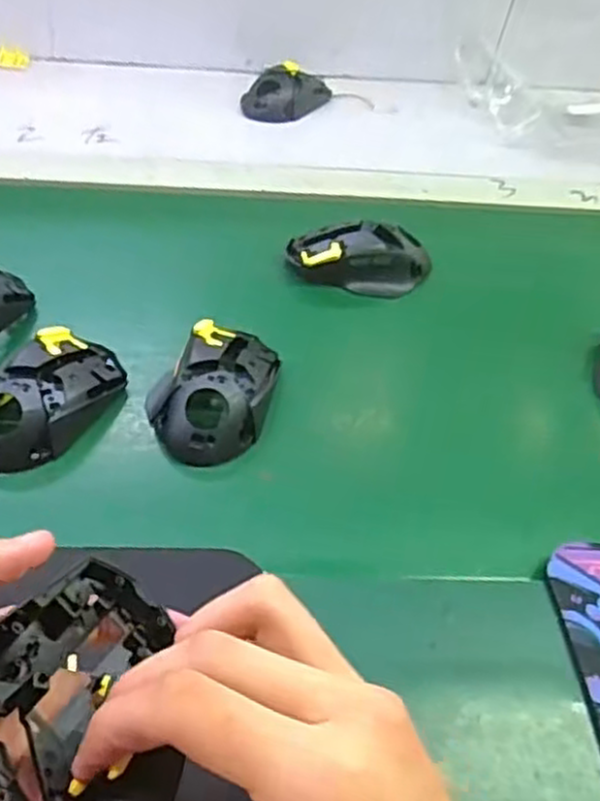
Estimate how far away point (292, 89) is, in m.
0.811
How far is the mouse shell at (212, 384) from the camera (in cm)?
49.0
